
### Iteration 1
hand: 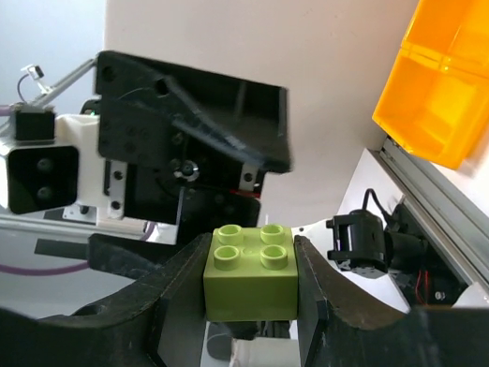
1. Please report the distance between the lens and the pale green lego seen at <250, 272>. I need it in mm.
Around 119 mm
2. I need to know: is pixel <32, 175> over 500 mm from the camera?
No
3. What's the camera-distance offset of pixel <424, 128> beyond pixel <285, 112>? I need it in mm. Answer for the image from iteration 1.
Around 409 mm

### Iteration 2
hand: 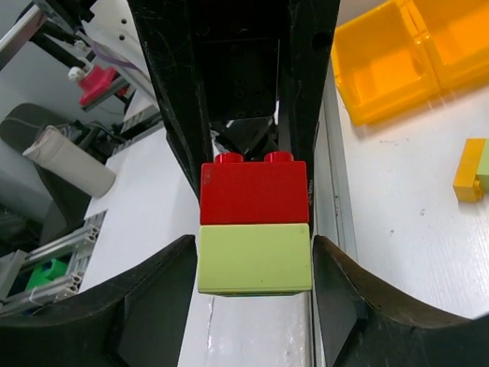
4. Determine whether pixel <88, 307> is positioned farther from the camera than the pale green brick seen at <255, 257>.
No
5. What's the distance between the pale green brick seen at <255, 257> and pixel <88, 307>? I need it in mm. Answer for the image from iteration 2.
Around 43 mm

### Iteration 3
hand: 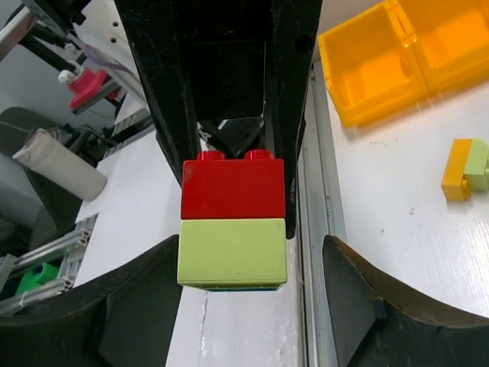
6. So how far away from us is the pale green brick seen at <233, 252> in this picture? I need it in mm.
Around 106 mm
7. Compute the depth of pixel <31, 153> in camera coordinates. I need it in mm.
Around 814 mm
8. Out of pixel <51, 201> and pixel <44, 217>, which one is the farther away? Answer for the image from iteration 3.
Pixel <44, 217>
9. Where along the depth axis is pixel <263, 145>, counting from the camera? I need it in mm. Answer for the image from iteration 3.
Around 542 mm
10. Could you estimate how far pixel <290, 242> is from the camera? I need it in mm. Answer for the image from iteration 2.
Around 102 mm
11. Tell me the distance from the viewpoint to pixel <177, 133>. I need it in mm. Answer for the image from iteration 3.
Around 155 mm
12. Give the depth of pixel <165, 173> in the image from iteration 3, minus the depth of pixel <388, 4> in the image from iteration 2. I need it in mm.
253 mm
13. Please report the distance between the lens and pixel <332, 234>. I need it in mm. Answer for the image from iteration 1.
Around 516 mm
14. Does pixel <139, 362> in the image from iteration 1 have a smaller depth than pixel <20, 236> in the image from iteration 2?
Yes
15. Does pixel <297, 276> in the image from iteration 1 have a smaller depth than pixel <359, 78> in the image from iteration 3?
Yes
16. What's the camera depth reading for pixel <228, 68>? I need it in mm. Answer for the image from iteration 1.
Around 685 mm
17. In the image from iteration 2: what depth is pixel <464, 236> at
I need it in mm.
Around 363 mm
